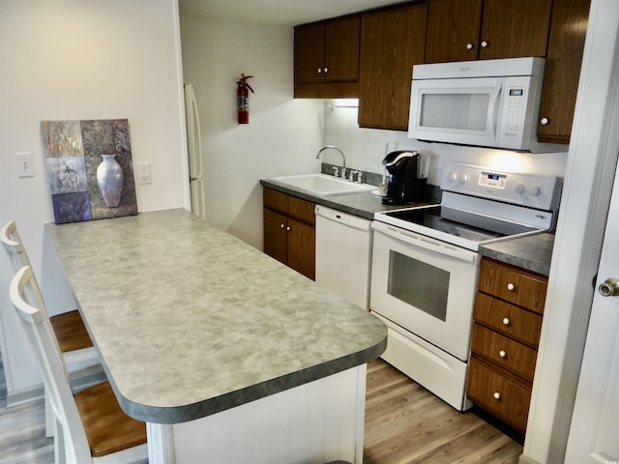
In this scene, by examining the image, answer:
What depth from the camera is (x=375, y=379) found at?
2.77 meters

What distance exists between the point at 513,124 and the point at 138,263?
184 cm

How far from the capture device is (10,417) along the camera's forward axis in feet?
7.85

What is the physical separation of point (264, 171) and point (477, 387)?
8.29ft

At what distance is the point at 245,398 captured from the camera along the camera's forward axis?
1.07 meters

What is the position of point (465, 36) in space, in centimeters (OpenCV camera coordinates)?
(84, -105, 250)

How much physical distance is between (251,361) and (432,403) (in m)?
1.72

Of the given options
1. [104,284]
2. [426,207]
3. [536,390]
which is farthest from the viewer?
[426,207]

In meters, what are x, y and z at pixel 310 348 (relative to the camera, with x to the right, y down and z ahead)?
(0.00, 0.31, 1.24)

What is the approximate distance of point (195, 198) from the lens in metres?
3.21

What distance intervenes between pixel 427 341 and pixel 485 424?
1.62ft

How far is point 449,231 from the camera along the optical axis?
2.46 meters

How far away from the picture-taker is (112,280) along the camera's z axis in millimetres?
1716

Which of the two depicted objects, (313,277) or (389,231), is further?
(313,277)

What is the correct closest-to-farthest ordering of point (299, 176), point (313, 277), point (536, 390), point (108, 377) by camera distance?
point (108, 377) → point (536, 390) → point (313, 277) → point (299, 176)

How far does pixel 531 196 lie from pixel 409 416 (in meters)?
1.33

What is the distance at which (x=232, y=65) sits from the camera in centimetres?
375

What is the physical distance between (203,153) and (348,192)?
4.09ft

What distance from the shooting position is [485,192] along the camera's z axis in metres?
2.72

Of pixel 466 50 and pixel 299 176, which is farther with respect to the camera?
pixel 299 176

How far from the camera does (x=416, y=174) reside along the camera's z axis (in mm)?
3123

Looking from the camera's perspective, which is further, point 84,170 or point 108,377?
point 84,170

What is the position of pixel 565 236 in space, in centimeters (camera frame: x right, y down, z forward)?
(99, 2, 182)
